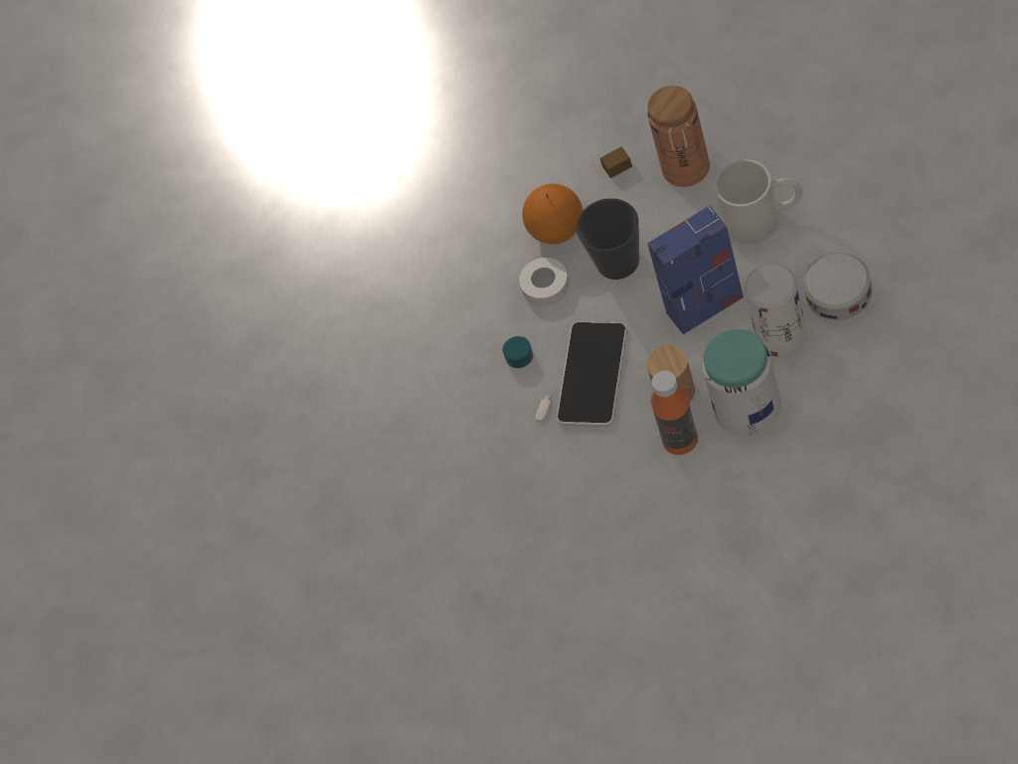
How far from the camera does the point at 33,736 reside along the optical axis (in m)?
4.501

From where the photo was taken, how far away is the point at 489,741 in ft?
14.372

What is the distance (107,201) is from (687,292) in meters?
0.855

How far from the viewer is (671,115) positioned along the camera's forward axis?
4.636m

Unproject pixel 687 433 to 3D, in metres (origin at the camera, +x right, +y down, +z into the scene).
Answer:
(0.222, 0.064, 4.509)

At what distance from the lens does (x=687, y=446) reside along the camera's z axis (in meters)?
4.530

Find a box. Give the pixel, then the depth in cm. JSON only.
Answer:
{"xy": [696, 270], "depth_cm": 454.6}

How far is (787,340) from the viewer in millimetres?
4558

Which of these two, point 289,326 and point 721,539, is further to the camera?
point 289,326

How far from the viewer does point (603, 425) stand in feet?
15.027

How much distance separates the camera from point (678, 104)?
4643 mm

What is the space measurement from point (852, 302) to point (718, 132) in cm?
35.3

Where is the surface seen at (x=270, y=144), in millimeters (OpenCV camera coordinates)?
(-323, -322, 4920)

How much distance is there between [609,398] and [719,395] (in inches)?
7.30

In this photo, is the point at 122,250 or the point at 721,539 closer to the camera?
the point at 721,539

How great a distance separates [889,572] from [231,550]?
2.741 ft

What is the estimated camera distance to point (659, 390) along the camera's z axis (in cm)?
443.2

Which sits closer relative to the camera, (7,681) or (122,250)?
(7,681)
